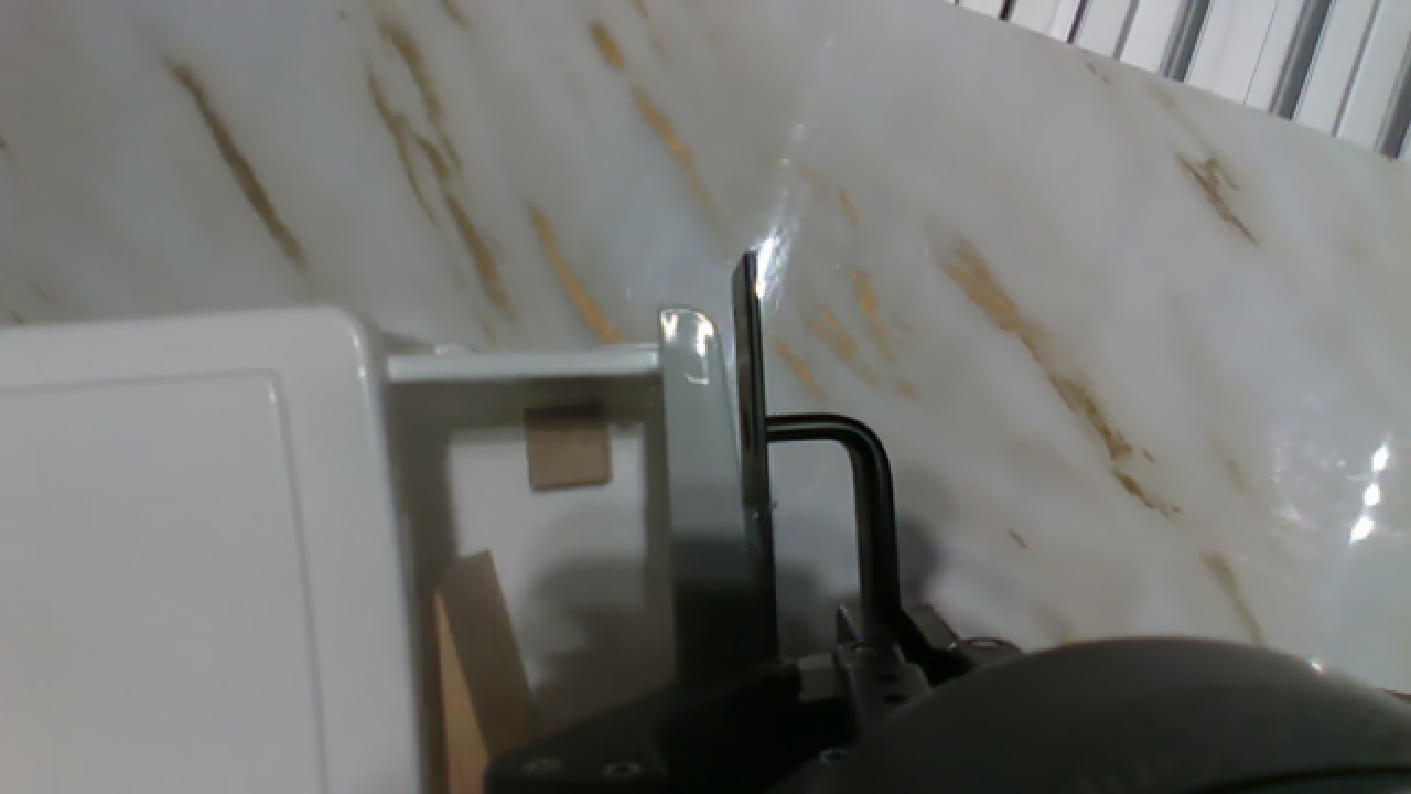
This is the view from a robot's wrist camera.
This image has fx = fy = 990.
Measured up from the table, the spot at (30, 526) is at 8.0 inches.
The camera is 14.6 inches above the table.
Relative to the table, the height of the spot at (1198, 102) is 0.0 inches.
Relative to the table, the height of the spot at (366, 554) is 7.8 inches.
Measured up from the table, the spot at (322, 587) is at 7.9 inches.
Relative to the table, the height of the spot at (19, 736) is 7.9 inches.
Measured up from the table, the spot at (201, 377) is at 7.9 inches.
